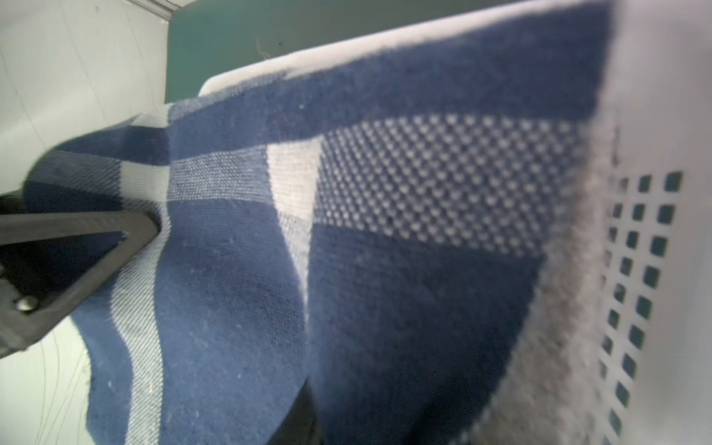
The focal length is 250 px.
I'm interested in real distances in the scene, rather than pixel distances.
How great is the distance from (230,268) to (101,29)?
2.207 feet

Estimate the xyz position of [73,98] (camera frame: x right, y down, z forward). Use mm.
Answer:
(-543, -217, 477)

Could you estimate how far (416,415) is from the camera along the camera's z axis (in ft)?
0.21

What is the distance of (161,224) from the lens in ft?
0.47

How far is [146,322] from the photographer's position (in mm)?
145

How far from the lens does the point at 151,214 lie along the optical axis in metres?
0.14

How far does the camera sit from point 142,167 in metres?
0.13

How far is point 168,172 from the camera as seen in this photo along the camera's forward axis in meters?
0.13

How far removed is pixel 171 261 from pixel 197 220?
0.03 m

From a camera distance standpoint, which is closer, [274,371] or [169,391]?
[274,371]

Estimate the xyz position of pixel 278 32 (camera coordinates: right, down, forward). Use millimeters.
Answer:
(-109, -243, 346)

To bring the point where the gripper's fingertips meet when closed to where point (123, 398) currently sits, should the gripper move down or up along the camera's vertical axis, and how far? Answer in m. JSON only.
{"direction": "down", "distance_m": 0.055}

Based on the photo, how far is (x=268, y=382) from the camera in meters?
0.11

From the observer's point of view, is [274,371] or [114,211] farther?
[114,211]

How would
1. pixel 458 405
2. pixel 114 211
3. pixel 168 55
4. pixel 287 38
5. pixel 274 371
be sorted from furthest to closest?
pixel 168 55
pixel 287 38
pixel 114 211
pixel 274 371
pixel 458 405

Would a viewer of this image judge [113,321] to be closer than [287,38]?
Yes

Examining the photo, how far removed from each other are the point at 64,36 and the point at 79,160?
0.57 metres

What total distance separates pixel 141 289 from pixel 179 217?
4.9 cm

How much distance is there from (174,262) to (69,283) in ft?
0.15

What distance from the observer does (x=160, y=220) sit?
14.3 cm

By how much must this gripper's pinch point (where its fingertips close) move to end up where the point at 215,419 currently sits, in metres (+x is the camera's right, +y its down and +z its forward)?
(-0.076, 0.042, 0.031)

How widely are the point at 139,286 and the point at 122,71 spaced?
610 mm

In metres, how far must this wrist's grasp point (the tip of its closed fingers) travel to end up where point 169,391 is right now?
0.13

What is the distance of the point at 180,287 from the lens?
5.20 inches

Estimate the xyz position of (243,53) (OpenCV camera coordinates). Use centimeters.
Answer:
(-18.1, -24.6, 39.5)

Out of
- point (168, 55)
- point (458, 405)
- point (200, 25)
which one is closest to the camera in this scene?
point (458, 405)

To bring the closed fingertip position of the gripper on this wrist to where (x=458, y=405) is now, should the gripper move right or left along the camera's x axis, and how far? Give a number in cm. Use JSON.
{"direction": "right", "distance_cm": 2.0}
